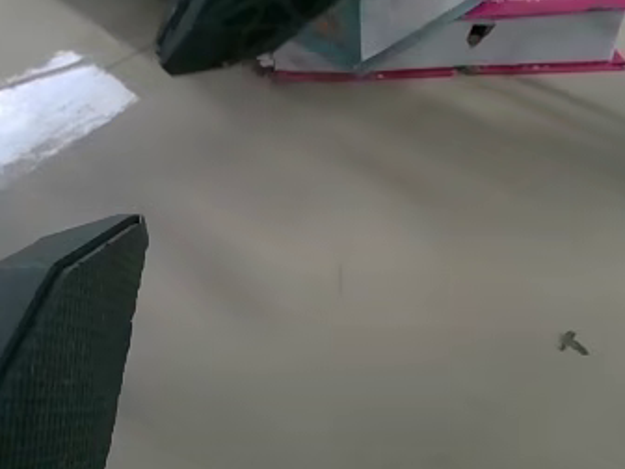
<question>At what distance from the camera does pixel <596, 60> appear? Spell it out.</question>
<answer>Thirty centimetres.</answer>
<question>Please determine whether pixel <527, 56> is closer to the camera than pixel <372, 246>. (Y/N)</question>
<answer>N.</answer>
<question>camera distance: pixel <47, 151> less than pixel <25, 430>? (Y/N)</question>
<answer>N.</answer>
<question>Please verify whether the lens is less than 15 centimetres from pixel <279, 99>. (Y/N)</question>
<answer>N.</answer>
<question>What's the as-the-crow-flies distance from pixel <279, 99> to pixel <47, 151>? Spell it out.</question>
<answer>Eight centimetres.</answer>
